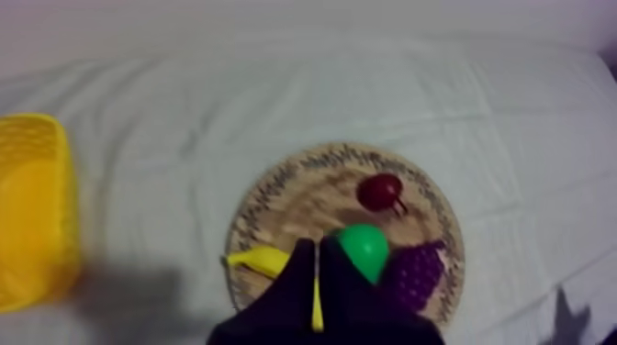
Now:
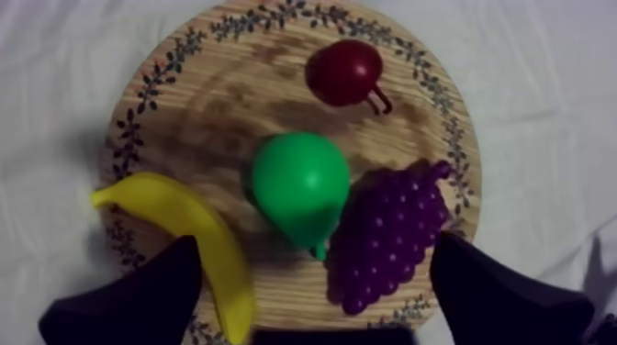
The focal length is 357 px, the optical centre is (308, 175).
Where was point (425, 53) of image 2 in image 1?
[426, 178]
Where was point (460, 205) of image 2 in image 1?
[452, 267]
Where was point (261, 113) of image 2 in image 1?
[331, 215]
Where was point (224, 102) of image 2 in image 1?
[309, 208]
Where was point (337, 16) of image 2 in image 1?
[374, 158]
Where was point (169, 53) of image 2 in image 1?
[275, 177]
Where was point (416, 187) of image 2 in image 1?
[424, 254]
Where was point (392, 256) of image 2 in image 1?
[414, 291]
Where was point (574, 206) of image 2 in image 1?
[537, 268]
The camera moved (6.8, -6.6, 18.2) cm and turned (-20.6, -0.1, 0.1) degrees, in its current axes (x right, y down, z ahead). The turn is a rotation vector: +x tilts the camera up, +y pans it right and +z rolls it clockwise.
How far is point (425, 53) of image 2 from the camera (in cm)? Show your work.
Match in image 1: (426, 178)
Lens distortion: too large to triangulate
Depth ≈ 29.4 cm
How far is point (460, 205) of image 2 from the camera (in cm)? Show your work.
Match in image 1: (452, 267)
Lens distortion: too large to triangulate
Depth ≈ 29.9 cm
